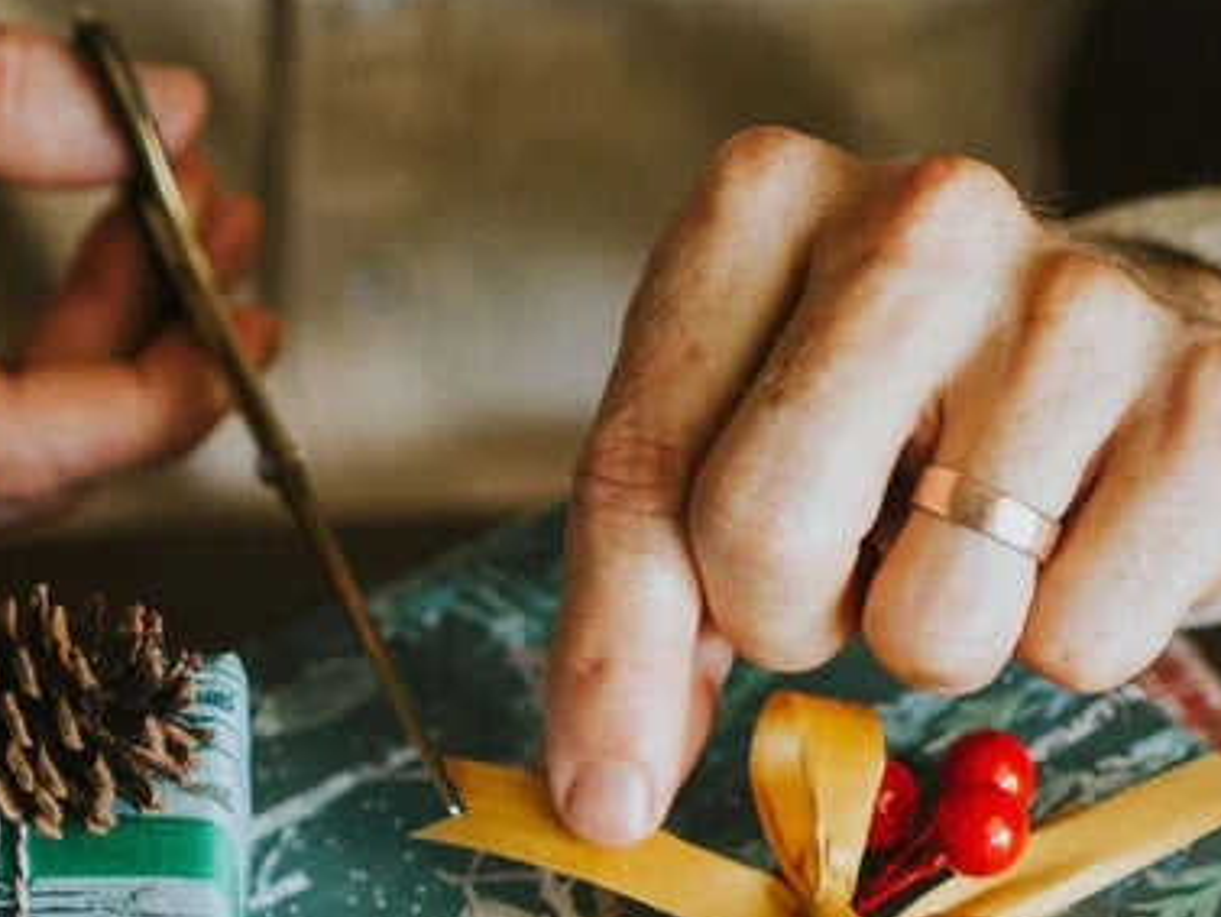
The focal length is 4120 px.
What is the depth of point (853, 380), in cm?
48.4
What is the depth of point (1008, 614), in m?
0.492
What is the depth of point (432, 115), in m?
0.710
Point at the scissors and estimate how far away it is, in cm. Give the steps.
Pixel: (234, 367)
Edge pixels: (79, 17), (455, 814)
Size in the image = √((455 − 79)² + (814 − 17)²) = 881 px
Physical size ≈ 12.6 cm
Depth = focal length × physical size ÷ size in the image = 4120 × 12.6 ÷ 881 = 58.9 cm
